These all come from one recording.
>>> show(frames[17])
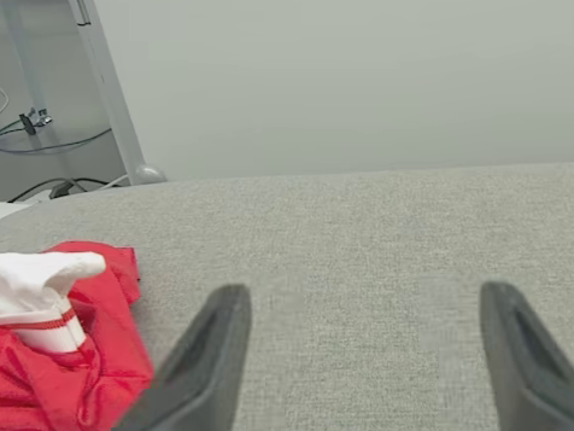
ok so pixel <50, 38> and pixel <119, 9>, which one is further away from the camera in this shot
pixel <50, 38>
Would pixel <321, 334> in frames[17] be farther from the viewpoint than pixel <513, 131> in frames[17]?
No.
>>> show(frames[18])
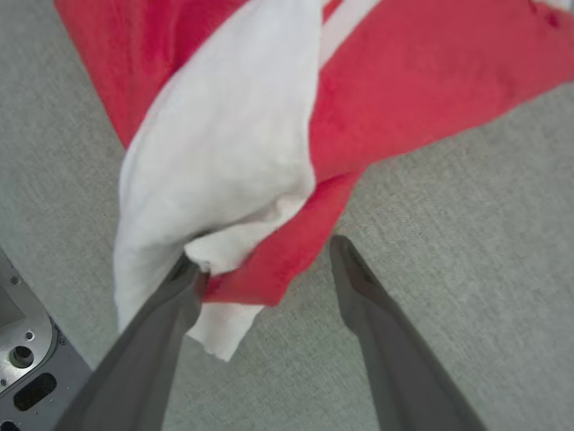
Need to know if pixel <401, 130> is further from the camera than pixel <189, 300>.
Yes.
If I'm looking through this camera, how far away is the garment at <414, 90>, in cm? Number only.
10.0
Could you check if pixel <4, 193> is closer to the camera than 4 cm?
No.
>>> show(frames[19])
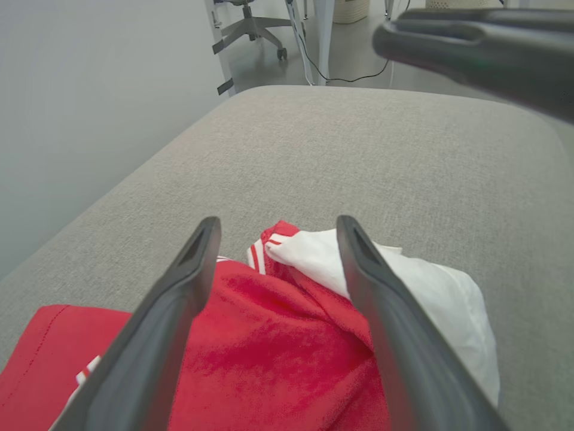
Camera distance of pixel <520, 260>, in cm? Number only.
22.8
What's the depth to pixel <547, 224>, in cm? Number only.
24.8
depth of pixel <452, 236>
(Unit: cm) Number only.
24.7
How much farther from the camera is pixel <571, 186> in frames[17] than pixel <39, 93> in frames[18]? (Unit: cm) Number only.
30.4
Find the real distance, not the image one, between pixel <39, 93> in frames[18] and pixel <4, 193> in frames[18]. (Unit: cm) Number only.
4.4
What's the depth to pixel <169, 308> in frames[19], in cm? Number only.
6.9
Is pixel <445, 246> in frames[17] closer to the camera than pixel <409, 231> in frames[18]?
No.
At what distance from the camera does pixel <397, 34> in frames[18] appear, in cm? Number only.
9.7
